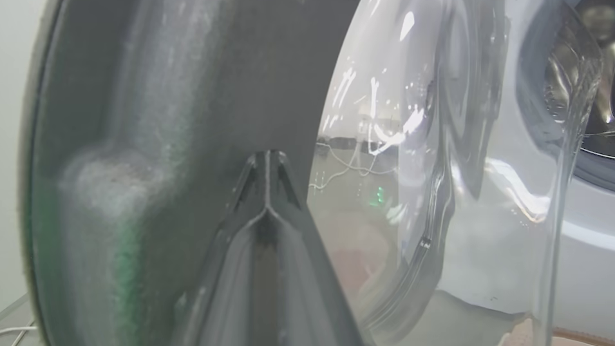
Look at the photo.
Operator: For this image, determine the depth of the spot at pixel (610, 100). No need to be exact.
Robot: 0.43 meters.
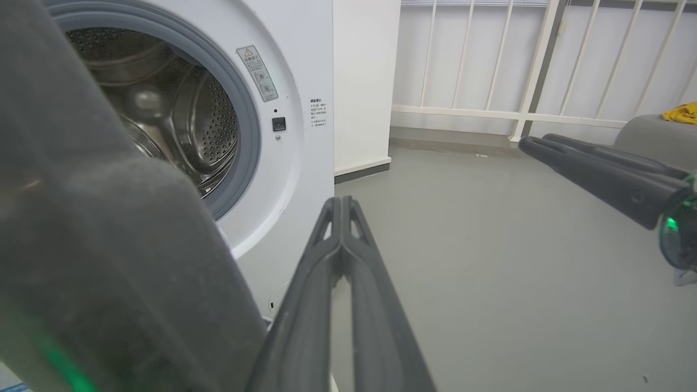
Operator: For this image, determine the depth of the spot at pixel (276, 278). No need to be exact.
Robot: 0.55 meters.
